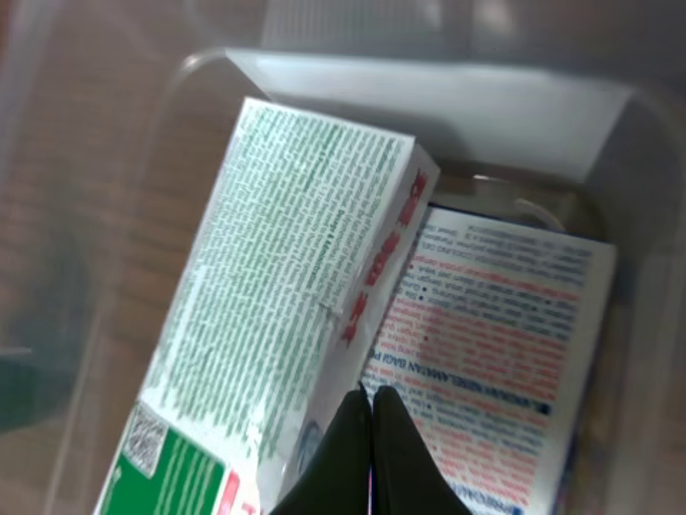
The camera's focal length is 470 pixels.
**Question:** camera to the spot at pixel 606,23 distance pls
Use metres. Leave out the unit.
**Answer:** 0.147

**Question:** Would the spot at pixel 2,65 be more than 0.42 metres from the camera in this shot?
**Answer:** No.

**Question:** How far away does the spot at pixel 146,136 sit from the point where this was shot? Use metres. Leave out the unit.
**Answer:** 0.212

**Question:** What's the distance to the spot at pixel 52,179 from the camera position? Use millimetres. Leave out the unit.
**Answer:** 231

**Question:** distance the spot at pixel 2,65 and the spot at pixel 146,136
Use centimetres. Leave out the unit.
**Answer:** 11.2

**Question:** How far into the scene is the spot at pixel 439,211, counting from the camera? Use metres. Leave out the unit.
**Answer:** 0.125

